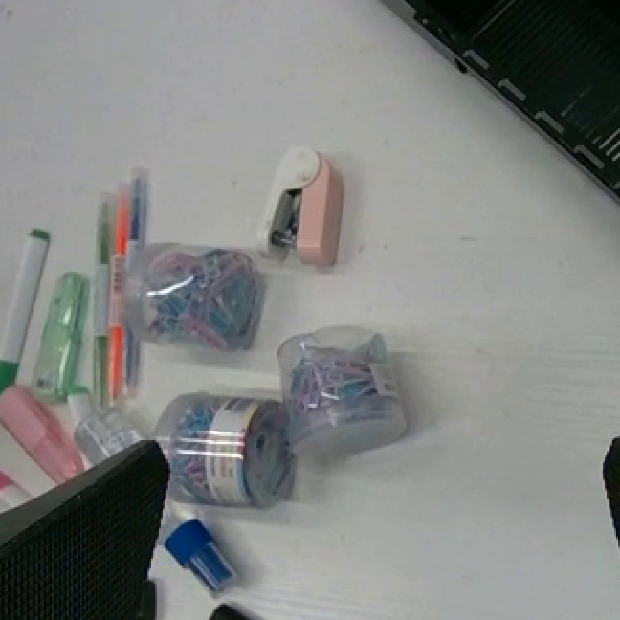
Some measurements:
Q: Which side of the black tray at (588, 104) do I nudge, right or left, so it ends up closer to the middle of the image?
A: right
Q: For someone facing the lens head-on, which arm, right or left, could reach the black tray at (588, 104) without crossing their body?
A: left
